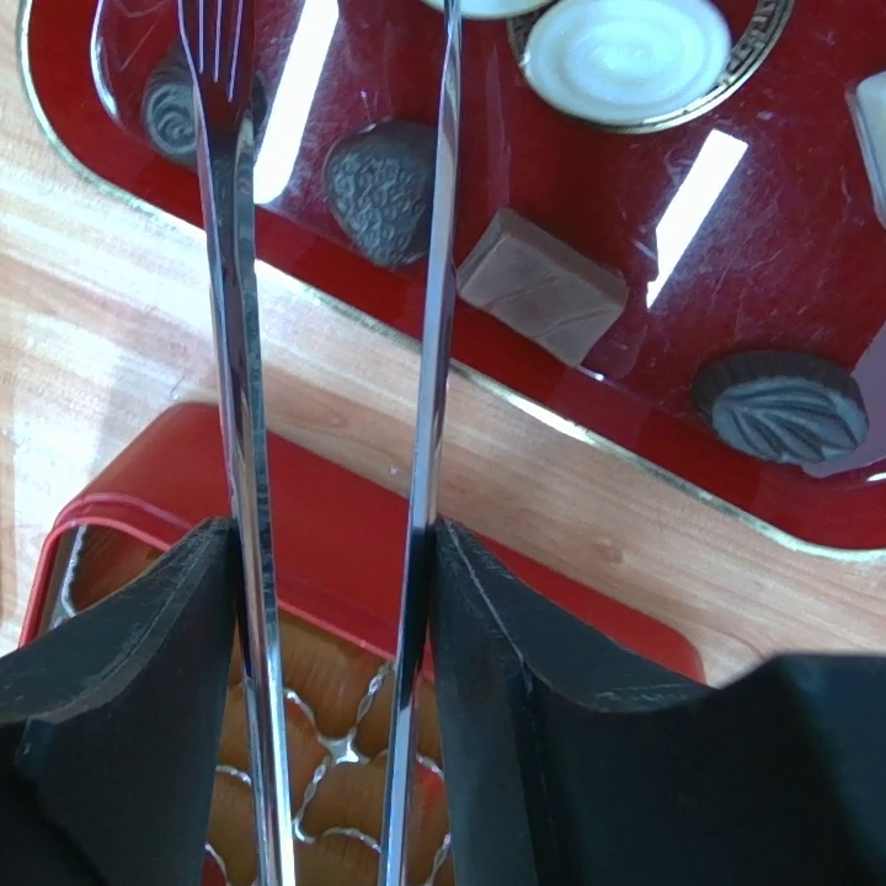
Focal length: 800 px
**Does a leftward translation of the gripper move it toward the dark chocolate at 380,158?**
no

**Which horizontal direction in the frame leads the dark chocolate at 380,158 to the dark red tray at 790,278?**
right

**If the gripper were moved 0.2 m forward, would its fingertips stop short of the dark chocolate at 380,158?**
no

